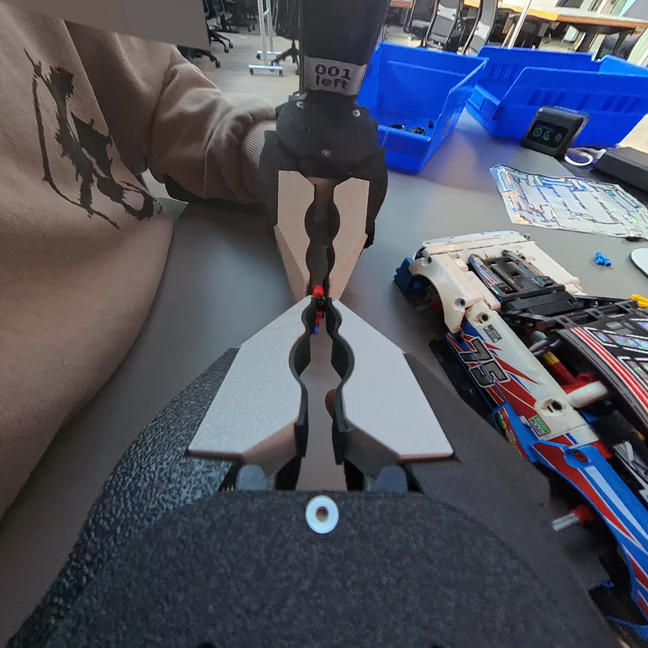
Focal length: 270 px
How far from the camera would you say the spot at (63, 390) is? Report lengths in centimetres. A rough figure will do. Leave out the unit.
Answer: 15
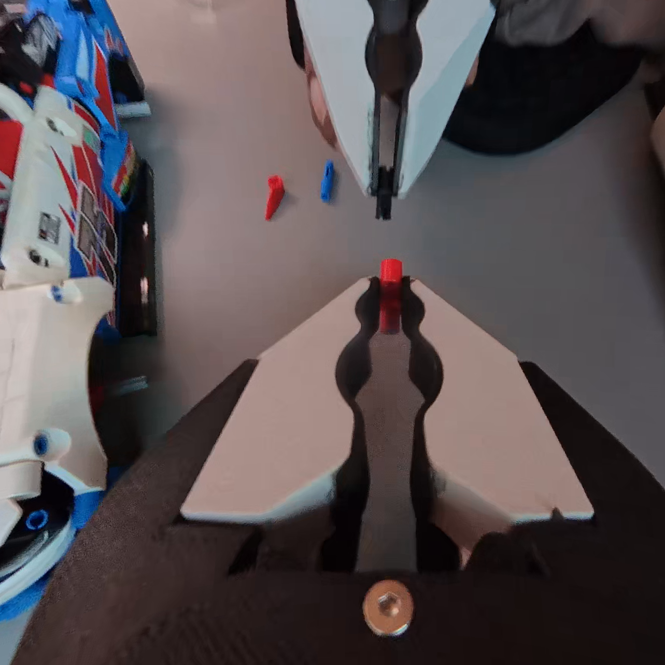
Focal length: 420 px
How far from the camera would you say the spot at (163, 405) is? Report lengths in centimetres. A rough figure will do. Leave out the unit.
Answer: 17
